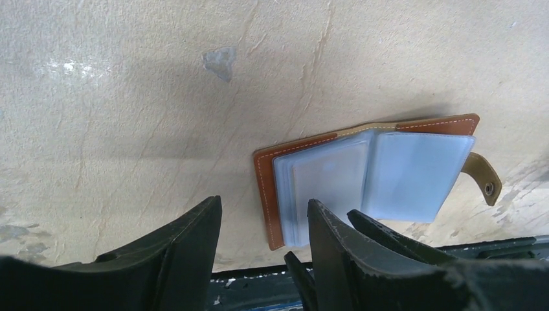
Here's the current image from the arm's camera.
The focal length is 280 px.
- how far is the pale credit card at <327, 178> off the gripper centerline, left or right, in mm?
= 42 right
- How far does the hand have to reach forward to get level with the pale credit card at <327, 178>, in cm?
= 3.7
